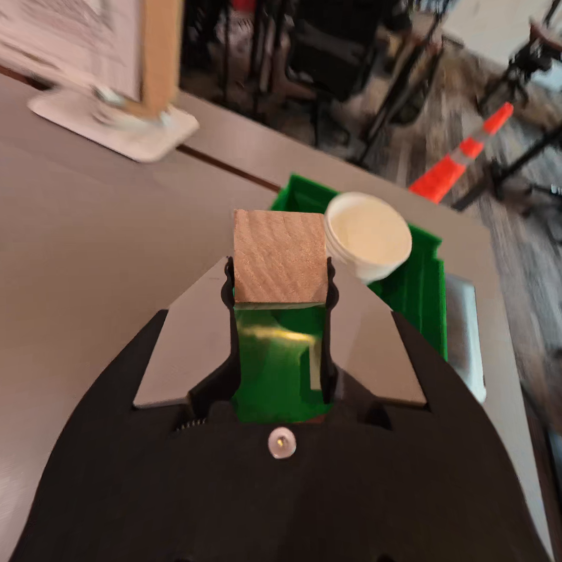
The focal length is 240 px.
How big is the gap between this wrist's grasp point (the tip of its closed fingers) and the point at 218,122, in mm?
474

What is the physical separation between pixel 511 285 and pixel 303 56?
2.011 m

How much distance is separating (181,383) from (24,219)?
1.278ft

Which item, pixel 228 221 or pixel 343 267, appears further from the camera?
pixel 228 221

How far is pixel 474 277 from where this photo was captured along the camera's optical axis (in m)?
0.429

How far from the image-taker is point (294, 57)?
1477 mm

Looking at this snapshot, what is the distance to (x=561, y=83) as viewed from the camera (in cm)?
431.7

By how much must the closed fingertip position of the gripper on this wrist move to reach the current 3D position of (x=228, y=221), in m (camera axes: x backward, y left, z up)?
(-0.215, 0.082, 0.079)

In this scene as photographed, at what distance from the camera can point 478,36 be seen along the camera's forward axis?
425.9cm

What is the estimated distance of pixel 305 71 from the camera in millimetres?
1514

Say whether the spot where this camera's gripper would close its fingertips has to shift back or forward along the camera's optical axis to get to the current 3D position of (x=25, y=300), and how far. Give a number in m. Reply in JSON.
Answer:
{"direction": "forward", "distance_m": 0.102}

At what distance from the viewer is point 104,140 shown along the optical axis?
0.385 meters

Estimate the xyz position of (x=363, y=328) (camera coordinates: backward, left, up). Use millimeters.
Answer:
(-84, -29, -17)

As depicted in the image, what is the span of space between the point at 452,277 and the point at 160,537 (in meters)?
0.485

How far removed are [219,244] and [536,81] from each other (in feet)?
23.828

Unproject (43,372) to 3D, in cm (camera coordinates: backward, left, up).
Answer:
(-22.9, 23.1, -8.9)

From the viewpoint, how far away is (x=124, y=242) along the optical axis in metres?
0.312

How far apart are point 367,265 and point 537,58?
5107 mm

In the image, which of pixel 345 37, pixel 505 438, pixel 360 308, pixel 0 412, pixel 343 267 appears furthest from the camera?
pixel 345 37

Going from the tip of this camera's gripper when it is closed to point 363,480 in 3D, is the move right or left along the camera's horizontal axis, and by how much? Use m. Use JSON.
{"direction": "right", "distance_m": 0.016}

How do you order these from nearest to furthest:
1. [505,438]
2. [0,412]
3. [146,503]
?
[146,503], [0,412], [505,438]

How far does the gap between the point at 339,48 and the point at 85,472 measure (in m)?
1.964

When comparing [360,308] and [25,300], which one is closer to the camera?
[360,308]

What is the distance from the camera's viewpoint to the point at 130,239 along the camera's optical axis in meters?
0.316

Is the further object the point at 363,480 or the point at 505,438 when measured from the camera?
the point at 505,438

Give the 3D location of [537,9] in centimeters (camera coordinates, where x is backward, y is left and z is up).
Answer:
(-383.8, -418.1, 441.4)

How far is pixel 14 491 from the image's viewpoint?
0.189 m
